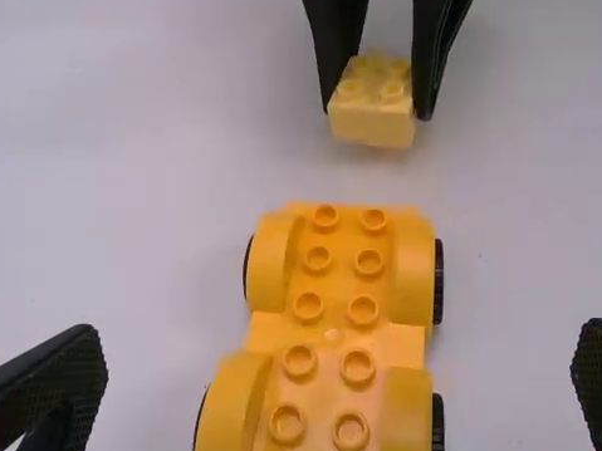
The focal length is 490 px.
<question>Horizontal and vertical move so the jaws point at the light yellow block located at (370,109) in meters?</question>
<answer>right: 0.012m, up: 0.012m</answer>
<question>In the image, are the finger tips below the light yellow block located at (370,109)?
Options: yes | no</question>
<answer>yes</answer>
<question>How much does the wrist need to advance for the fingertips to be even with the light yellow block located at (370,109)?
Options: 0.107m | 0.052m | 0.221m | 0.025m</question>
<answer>0.107m</answer>
